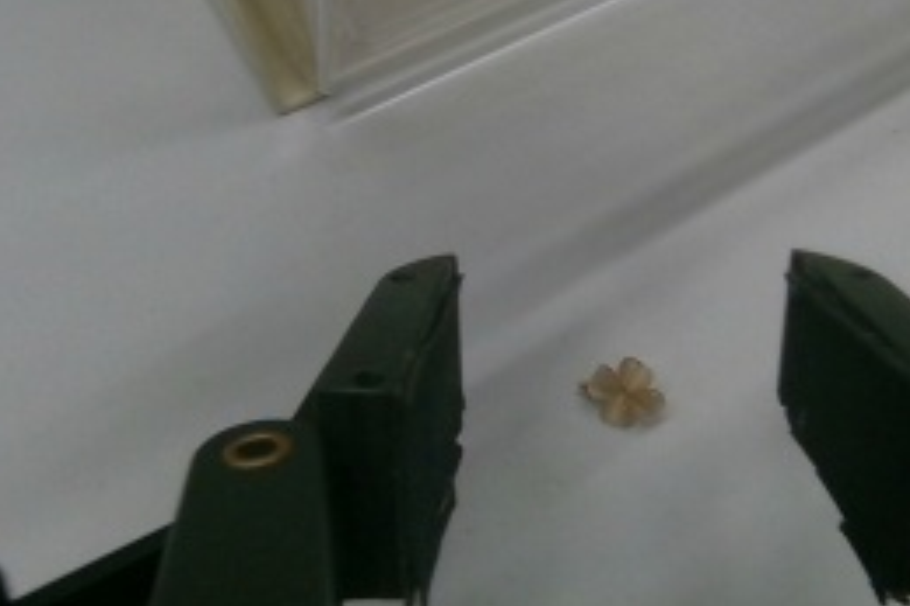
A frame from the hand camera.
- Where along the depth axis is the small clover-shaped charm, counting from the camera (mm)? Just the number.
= 132
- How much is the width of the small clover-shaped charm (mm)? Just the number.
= 11
